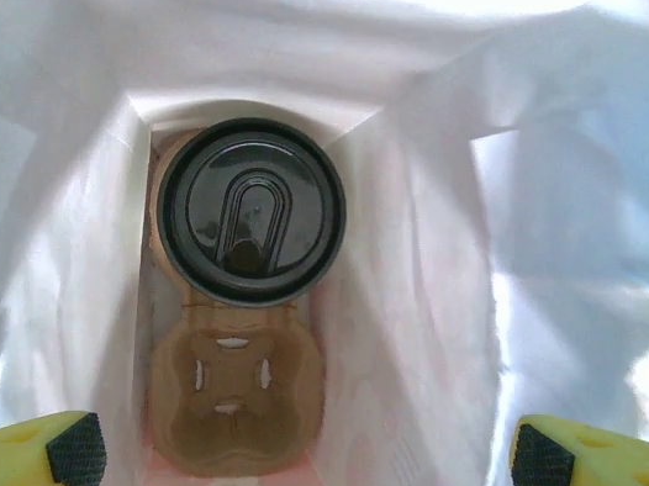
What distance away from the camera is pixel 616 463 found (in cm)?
7.0

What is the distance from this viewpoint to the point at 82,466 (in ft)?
0.27

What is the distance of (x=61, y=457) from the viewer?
0.07m

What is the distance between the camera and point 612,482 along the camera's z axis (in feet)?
0.21

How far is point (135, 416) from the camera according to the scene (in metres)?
0.26

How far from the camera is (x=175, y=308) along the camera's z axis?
31.7 centimetres

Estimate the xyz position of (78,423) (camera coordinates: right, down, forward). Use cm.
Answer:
(-4.3, 3.2, 8.1)

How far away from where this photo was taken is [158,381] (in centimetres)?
29.2

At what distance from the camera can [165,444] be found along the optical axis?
284mm

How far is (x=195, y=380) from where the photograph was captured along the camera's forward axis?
12.16 inches

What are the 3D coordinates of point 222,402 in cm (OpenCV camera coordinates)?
(-6.8, 10.7, 31.4)
